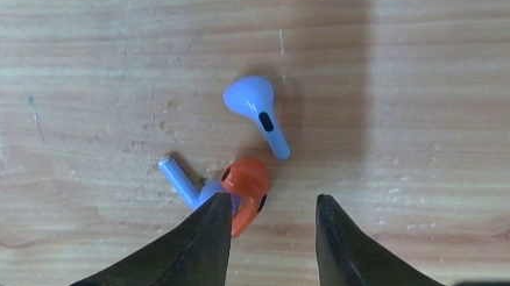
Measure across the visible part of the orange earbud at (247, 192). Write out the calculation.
True size ≈ 2.2 cm
Opposite edges: (241, 159), (253, 219)
Apparent size = √((253 − 241)² + (219 − 159)²) = 61 px
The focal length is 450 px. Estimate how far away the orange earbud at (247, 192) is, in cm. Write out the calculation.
Distance from the camera = focal length × true size ÷ apparent size = 450 × 2.2 ÷ 61 = 16.2 cm
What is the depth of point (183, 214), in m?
0.178
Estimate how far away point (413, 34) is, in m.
0.149
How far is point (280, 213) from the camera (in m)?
0.178
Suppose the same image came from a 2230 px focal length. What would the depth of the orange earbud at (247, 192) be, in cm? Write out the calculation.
Distance from the camera = focal length × true size ÷ apparent size = 2230 × 2.2 ÷ 61 = 80.4 cm
